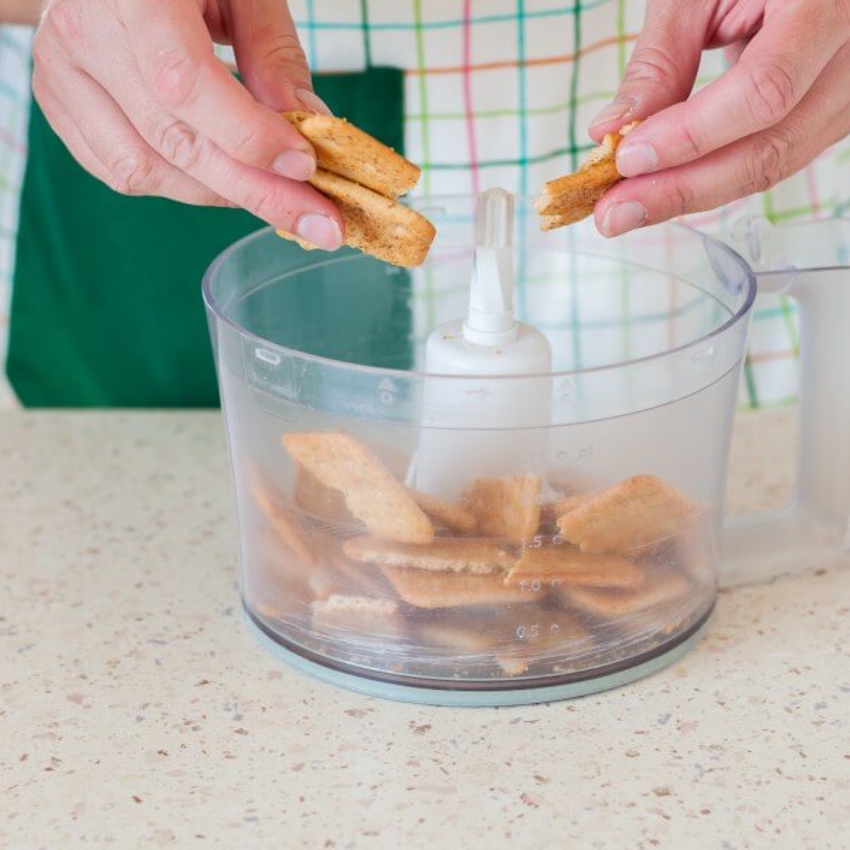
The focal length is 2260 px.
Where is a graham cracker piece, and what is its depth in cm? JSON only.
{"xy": [432, 554], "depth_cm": 74.6}
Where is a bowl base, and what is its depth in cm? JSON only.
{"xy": [476, 690], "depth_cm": 76.7}
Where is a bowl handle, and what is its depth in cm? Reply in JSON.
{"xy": [828, 390], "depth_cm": 83.8}
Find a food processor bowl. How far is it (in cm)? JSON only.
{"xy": [510, 458], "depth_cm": 74.7}
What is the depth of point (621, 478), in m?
0.761
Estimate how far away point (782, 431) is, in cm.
98.1
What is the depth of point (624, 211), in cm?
76.4
